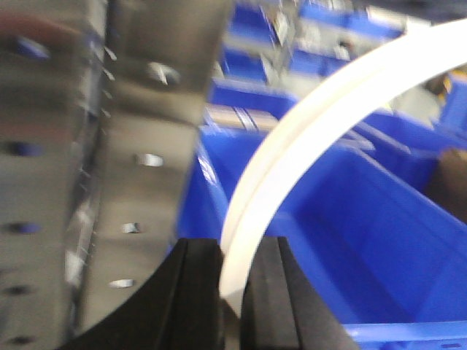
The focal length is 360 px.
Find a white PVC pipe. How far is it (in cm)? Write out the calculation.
Location: (306, 139)
Edge pixels: (224, 256), (431, 27)
Apparent size = √((431 - 224)² + (256 - 27)²) = 309 px
Real size ≈ 7.9 cm
Depth = focal length · real size / apparent size = 360 · 7.9 / 309 = 9.2 cm
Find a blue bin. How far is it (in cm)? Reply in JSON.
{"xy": [379, 241], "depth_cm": 57.1}
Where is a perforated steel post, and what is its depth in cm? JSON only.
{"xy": [110, 168], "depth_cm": 20.6}
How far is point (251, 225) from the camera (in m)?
0.095
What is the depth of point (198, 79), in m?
0.194
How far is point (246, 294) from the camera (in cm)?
8.9
